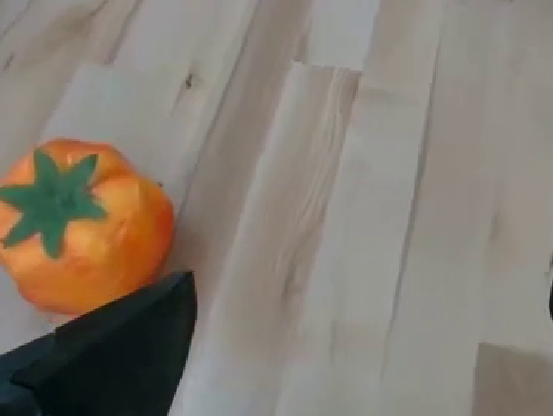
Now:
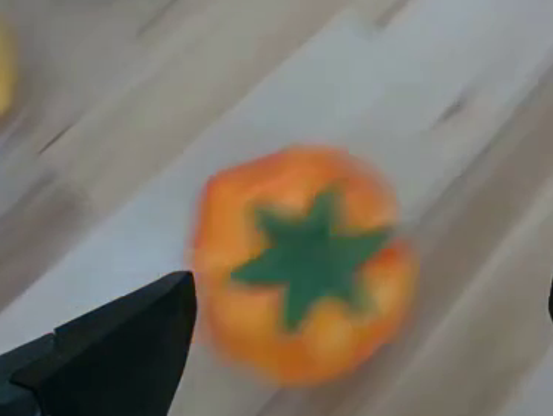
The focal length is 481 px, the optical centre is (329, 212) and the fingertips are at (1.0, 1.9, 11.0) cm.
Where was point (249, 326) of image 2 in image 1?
[32, 268]
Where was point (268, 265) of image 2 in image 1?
[26, 223]
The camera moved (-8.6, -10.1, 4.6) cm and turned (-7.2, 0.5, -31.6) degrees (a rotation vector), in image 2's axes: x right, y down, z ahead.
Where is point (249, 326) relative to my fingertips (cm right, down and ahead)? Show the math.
Same point in image 1: (32, 268)
Lens distortion: small
Corrected for the turn = (32, 268) rotated by (7.2, -0.5, 31.6) degrees = (53, 42)
Shift in y = 42 - 326 = -284 px
Pixels from centre = 42 - 212 = -170 px
Depth = (focal length · move down - pixels from centre · move ahead) / shift = (481 · (-10.1) - (-170) · 4.6) / (-284) = (-4858.1 - (-782)) / (-284) = -4076.1 / (-284) = 14.4 cm
Right of the camera = (x - centre x) · depth / focal length = (249 - 329) · 14.4 / 481 = -2.4 cm
Down from the camera = (y - centre y) · depth / focal length = (326 - 212) · 14.4 / 481 = 3.4 cm
From the fingertips = (right, down, depth) - fingertips = (-2.4, 3.4, 14.4) - (1.0, 1.9, 11.0) = (-3.4, 1.5, 3.4) cm
Between the fingers? no
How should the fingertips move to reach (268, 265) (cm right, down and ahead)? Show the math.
Same point in image 1: (26, 223)
Lens distortion: small
Corrected for the turn = (26, 223) rotated by (7.2, -0.5, 31.6) degrees = (69, -2)
Shift in y = -2 - 265 = -267 px
Pixels from centre = -2 - 212 = -214 px
Depth = (focal length · move down - pixels from centre · move ahead) / shift = (481 · (-10.1) - (-214) · 4.6) / (-267) = (-4858.1 - (-984.4)) / (-267) = -3873.7 / (-267) = 14.5 cm
Right of the camera = (x - centre x) · depth / focal length = (268 - 329) · 14.5 / 481 = -1.8 cm
Down from the camera = (y - centre y) · depth / focal length = (265 - 212) · 14.5 / 481 = 1.6 cm
From the fingertips = (right, down, depth) - fingertips = (-1.8, 1.6, 14.5) - (1.0, 1.9, 11.0) = (-2.8, -0.3, 3.5) cm
Between the fingers? no
